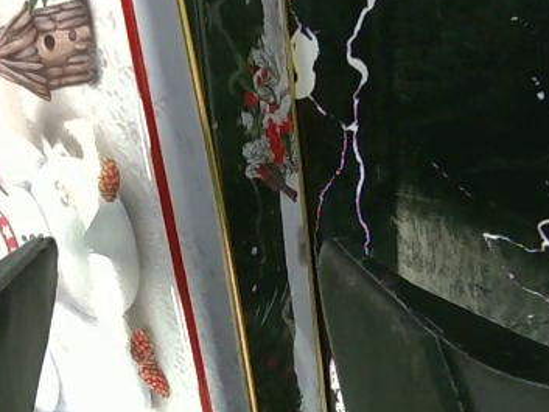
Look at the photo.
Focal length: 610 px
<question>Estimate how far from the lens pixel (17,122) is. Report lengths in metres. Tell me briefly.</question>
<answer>The estimated depth of pixel (17,122) from the camera is 0.15 metres.</answer>
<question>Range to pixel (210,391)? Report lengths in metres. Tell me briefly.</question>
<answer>In this image, the depth of pixel (210,391) is roughly 0.15 metres.</answer>
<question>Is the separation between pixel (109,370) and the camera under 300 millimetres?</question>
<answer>yes</answer>
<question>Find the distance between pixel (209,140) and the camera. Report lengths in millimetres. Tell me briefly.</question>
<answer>Seen from the camera, pixel (209,140) lies at a depth of 143 millimetres.</answer>
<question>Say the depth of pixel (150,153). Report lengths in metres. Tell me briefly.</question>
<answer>Pixel (150,153) lies at roughly 0.14 metres from the camera.</answer>
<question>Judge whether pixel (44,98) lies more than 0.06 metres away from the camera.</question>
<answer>yes</answer>
